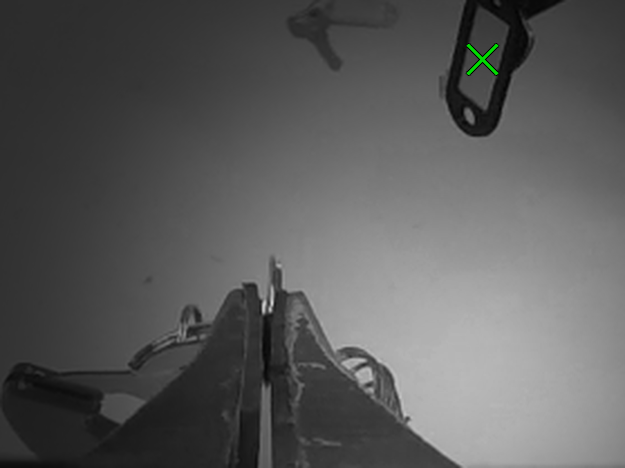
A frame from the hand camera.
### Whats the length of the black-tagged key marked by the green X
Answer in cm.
approximately 4.0 centimetres

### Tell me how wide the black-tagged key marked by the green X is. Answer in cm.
approximately 1.9 centimetres

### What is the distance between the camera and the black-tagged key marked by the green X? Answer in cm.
approximately 25.6 centimetres

